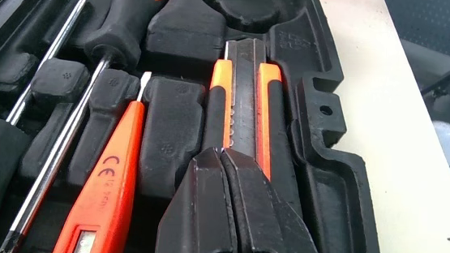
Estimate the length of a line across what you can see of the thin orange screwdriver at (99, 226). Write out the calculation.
Actual size: about 1.7 cm
Edge pixels: (68, 214), (125, 237)
Apparent size = sqrt((125 - 68)^2 + (237 - 214)^2) = 61 px
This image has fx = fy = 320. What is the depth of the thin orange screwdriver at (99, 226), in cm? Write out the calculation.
Depth = focal length * actual size / apparent size = 320 * 1.7 / 61 = 8.9 cm
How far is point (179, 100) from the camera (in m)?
0.119
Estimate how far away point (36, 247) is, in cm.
9.2
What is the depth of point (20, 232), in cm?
9.0
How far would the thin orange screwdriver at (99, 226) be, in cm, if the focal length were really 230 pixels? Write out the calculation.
Depth = focal length * actual size / apparent size = 230 * 1.7 / 61 = 6.4 cm
